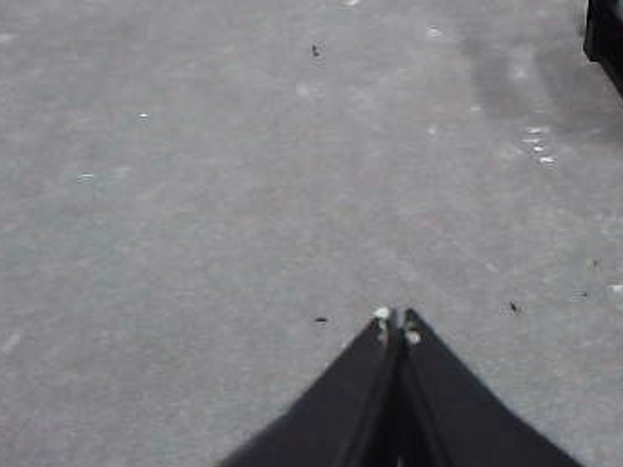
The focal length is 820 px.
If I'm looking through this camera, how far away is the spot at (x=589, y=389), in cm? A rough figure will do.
27
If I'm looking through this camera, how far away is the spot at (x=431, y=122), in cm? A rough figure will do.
42
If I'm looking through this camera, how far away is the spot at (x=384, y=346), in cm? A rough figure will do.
12
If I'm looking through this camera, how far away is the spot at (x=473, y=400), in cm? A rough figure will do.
10
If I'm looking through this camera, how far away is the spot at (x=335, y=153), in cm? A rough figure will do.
41
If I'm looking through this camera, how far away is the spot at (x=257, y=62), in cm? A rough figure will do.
50
